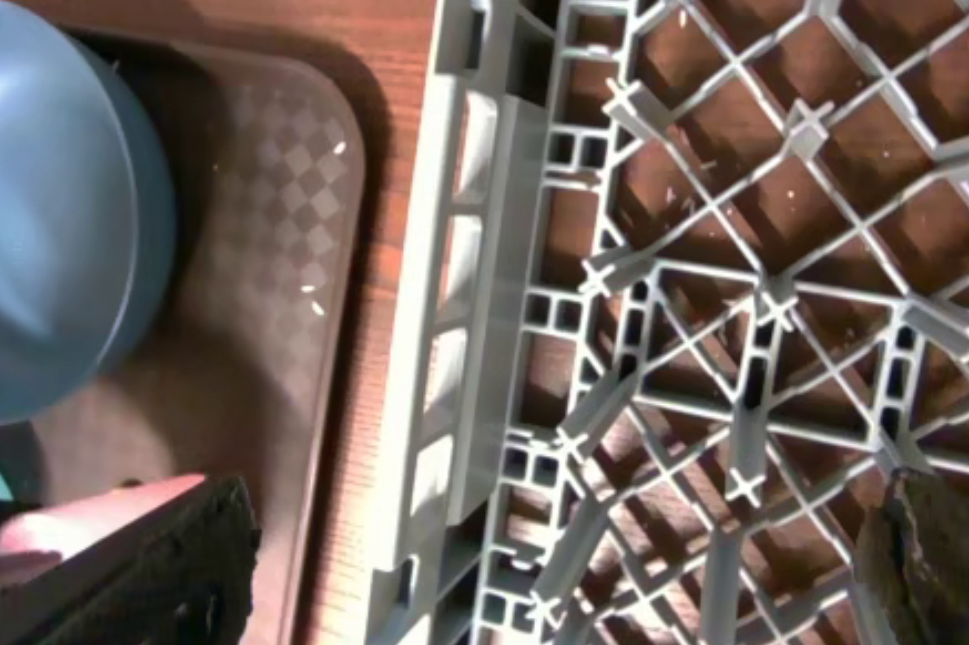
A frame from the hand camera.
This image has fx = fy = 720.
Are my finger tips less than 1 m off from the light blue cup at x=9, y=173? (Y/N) Y.
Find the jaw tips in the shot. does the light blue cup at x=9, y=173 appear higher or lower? Higher.
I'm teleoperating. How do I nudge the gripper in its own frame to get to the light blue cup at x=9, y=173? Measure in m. left: 0.297 / down: 0.043 / forward: 0.300
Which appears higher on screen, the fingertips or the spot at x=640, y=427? The spot at x=640, y=427.
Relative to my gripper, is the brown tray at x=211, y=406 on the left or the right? left
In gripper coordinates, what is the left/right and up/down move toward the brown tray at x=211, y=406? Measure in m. left: 0.175 / down: 0.144
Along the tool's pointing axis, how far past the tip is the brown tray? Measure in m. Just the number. 0.230
